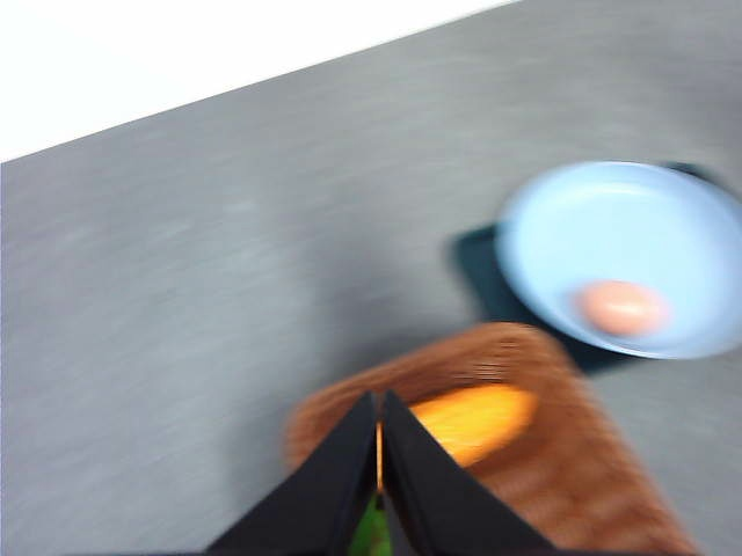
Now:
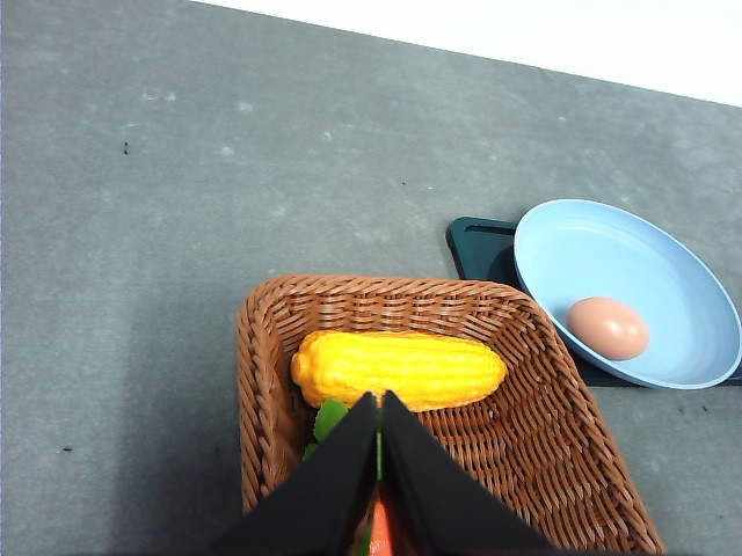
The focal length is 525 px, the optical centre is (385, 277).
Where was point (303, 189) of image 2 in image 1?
[311, 271]
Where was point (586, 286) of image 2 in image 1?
[597, 256]
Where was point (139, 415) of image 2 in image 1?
hidden
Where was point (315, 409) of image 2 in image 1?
hidden
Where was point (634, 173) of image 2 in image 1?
[625, 91]
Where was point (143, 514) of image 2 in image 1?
out of view
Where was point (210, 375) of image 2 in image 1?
hidden
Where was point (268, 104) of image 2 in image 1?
[255, 195]
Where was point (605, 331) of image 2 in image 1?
[617, 315]
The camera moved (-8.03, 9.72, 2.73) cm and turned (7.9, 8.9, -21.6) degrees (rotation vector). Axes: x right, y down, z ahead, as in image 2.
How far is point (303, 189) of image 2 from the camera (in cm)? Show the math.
In image 1: (311, 271)
Lens distortion: small
Corrected for the turn = (311, 271) rotated by (-7.9, -8.9, 21.6) degrees = (221, 300)
Shift in y = 300 − 189 = 111 px
Pixels from centre = 300 − 277 = 23 px
Depth = (focal length × move down − pixels from centre × move ahead) ÷ shift = (525 × 9.72 − 23 × 2.73) ÷ 111 = (5103 − 62.79) ÷ 111 = 5040.21 ÷ 111 = 45.4 cm
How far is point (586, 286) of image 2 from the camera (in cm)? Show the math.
In image 1: (597, 256)
Lens distortion: small
Corrected for the turn = (597, 256) rotated by (-7.9, -8.9, 21.6) degrees = (491, 388)
Shift in y = 388 − 286 = 102 px
Pixels from centre = 388 − 277 = 111 px
Depth = (focal length × move down − pixels from centre × move ahead) ÷ shift = (525 × 9.72 − 111 × 2.73) ÷ 102 = (5103 − 303.03) ÷ 102 = 4799.97 ÷ 102 = 47.1 cm
